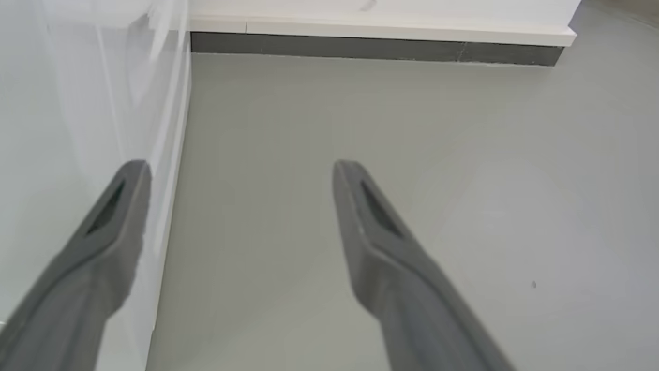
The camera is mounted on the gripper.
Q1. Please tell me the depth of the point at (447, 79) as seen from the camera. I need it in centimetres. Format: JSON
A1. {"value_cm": 88.5}

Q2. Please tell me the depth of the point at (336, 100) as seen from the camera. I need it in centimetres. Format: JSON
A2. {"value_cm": 79.5}

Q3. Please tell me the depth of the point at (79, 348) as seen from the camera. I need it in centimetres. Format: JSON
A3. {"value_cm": 6.6}

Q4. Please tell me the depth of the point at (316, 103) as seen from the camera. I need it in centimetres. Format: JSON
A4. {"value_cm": 78.4}

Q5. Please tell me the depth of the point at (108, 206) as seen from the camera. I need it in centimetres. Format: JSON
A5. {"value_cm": 9.0}

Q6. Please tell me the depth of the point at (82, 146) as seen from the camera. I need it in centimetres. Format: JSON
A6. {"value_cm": 20.1}

